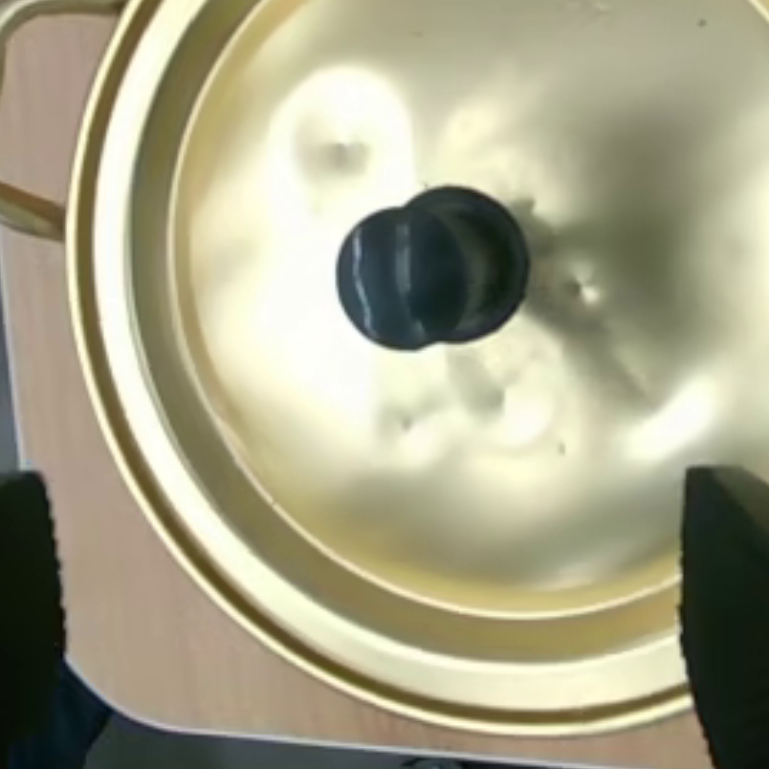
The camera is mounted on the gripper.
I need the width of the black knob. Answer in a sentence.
Edge to edge, the black knob spans 2.2 cm.
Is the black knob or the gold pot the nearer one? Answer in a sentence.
For the black knob versus the gold pot, closer to the camera is the black knob.
